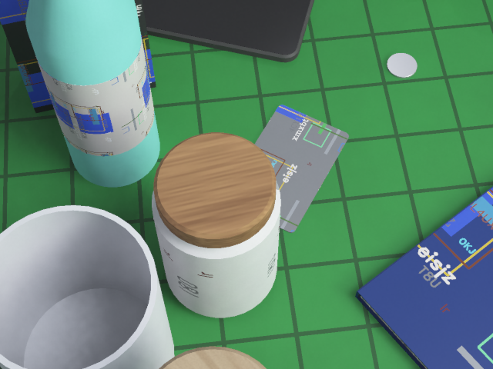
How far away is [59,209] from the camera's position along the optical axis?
45.4 cm

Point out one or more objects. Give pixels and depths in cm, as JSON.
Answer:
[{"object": "card", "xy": [299, 159], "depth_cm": 59.2}, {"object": "jar", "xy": [217, 223], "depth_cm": 44.5}]

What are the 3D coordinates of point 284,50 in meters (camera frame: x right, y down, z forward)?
(0.027, -0.096, 0.628)

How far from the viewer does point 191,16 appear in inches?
25.35

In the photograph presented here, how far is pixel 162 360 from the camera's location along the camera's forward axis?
48.4 cm

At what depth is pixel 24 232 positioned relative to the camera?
0.457 metres

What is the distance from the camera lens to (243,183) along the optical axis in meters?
0.456

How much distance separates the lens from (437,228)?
21.95 inches

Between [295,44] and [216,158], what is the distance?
0.195m

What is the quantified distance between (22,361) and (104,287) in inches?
2.55

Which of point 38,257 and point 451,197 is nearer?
point 38,257

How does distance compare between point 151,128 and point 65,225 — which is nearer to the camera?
point 65,225

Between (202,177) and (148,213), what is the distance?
125mm

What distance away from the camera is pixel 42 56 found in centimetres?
47.3

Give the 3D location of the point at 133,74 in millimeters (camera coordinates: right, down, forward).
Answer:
(-64, -62, 498)

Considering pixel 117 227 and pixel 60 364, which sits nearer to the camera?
pixel 117 227

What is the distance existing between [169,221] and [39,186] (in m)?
0.169

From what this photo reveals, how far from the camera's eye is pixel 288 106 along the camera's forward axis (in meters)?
0.614
